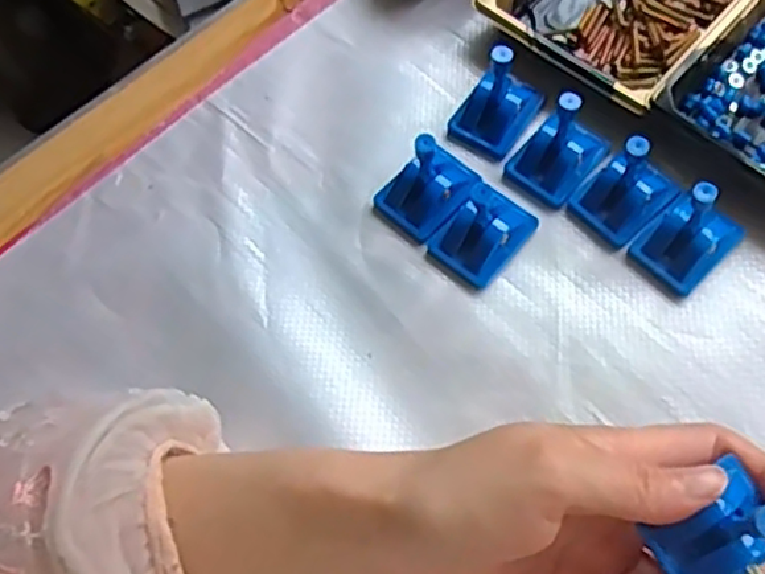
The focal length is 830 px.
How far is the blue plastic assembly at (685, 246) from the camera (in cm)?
36.0
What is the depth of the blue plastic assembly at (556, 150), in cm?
38.3
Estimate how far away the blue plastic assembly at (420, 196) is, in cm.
38.2
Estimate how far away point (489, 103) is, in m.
0.38
